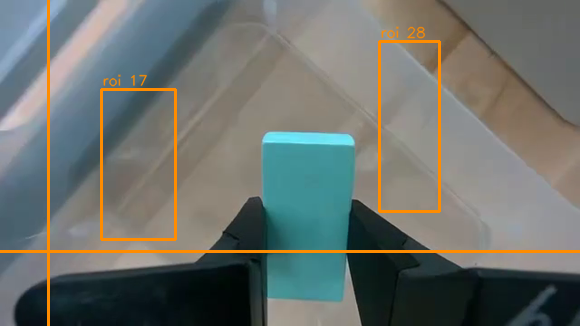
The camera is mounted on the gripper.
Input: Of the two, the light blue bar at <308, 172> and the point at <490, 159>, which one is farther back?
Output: The point at <490, 159> is further away.
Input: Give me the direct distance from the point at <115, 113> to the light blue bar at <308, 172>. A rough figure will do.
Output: Best guess: 9 centimetres.
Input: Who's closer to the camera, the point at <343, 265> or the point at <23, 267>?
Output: The point at <343, 265> is nearer.
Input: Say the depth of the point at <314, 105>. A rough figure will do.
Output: It's roughly 14 centimetres from the lens.
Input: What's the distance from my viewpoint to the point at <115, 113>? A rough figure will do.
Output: Somewhere near 13 centimetres.
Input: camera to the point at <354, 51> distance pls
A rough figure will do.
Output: Around 14 centimetres.
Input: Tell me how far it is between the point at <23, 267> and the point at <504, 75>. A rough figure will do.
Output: About 25 centimetres.
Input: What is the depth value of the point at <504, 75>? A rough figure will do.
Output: Close to 14 centimetres.
